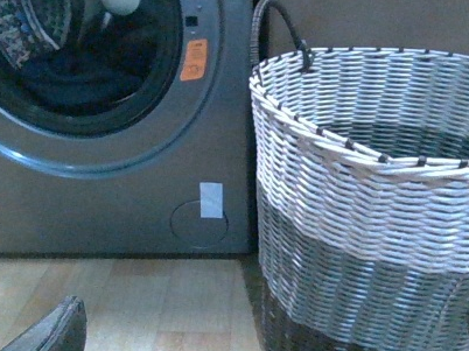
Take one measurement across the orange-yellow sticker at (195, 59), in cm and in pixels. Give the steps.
Real size ~ 5.8 cm
Edge pixels: (192, 79), (199, 40)
Size in pixels = sqrt((199 - 192)**2 + (79 - 40)**2) = 40 px
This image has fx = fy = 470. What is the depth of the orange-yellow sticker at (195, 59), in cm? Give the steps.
Depth = focal length * real size / size in pixels = 470 * 5.8 / 40 = 68.2 cm
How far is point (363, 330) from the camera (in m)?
0.541
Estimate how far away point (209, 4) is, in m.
0.646
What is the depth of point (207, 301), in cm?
86.1
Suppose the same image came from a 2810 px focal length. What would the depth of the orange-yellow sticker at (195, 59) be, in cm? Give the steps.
Depth = focal length * real size / size in pixels = 2810 * 5.8 / 40 = 407.4 cm
